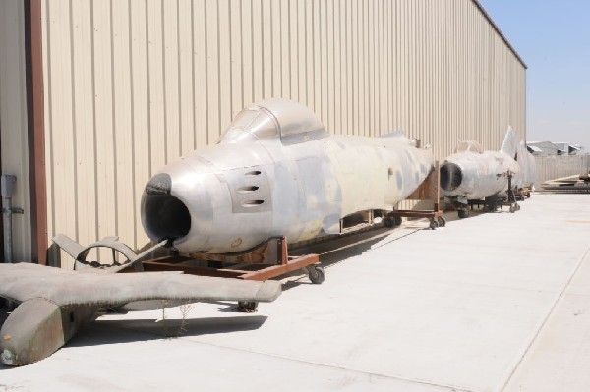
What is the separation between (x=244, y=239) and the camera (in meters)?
6.00

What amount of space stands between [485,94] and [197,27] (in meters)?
18.4

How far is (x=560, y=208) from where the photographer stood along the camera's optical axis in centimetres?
1805

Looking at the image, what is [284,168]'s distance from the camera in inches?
250

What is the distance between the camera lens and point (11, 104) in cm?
582

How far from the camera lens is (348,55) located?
11.5 m

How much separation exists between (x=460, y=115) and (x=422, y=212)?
929cm

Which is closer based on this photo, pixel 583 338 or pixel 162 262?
pixel 583 338

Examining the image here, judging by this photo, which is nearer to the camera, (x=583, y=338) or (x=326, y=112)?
(x=583, y=338)

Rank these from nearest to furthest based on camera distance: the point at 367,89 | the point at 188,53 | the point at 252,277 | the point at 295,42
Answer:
the point at 252,277, the point at 188,53, the point at 295,42, the point at 367,89

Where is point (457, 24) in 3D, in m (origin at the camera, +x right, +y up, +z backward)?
(5.77, 6.10, -19.28)

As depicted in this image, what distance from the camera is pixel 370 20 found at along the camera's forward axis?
1262 centimetres

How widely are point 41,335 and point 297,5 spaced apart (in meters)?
7.62

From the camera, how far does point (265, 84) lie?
899cm

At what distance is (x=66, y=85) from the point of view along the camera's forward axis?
5883mm

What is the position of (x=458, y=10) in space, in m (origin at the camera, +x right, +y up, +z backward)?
(5.84, 6.62, -19.39)

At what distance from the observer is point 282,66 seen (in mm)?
9391

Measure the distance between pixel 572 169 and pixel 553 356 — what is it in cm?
3553

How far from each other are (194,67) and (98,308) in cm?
383

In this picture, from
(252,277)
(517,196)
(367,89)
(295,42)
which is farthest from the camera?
(517,196)

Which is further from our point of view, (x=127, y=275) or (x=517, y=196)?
(x=517, y=196)

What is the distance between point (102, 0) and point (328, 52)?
17.7 feet

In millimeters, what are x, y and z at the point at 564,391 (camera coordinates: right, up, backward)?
(1707, -1237, -3439)
